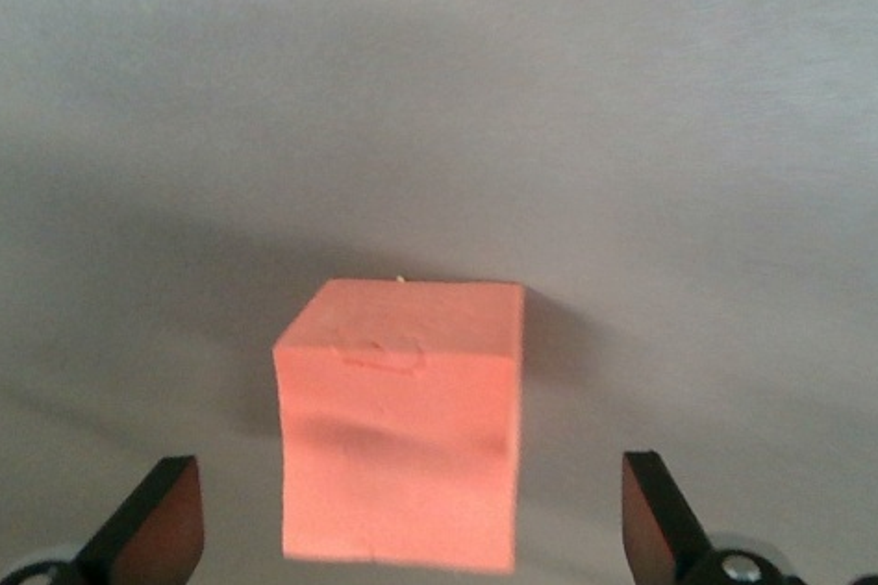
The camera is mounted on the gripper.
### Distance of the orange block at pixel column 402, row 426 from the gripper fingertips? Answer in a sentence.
Right now, the orange block at pixel column 402, row 426 is 1.5 centimeters from the gripper tips.

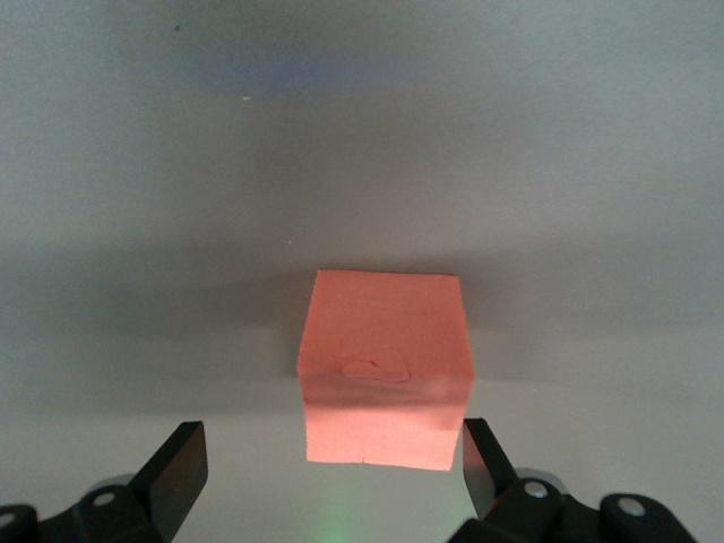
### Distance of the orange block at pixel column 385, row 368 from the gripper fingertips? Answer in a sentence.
Right now, the orange block at pixel column 385, row 368 is 3.6 centimeters from the gripper tips.

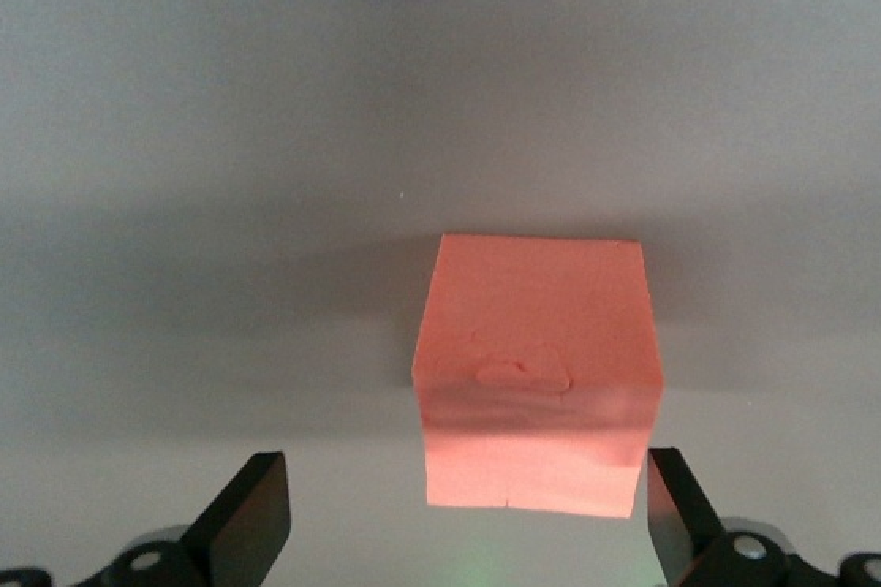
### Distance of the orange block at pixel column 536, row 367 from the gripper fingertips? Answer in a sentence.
Right now, the orange block at pixel column 536, row 367 is 3.8 centimeters from the gripper tips.

